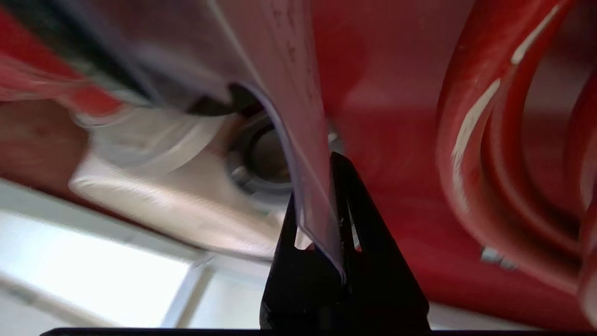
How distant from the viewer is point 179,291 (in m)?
0.542

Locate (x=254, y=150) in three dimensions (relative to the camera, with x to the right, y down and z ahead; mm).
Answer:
(-33, -14, 232)

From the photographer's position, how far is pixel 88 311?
592mm

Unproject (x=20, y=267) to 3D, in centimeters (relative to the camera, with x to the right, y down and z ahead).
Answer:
(-64.9, 23.3, 70.8)

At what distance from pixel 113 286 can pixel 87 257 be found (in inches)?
4.42

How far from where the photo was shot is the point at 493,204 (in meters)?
0.166

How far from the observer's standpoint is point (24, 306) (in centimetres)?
64.9

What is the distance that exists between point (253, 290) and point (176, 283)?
6.39 inches

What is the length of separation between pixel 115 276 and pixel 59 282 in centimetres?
15.7

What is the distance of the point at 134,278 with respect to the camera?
0.588m

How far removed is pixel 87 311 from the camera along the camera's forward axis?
0.592m

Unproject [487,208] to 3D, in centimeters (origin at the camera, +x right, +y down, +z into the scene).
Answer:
(10.4, 2.2, 16.5)

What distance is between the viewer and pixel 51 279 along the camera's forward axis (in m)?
0.659

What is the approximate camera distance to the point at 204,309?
51.1cm

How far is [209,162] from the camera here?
23.3cm
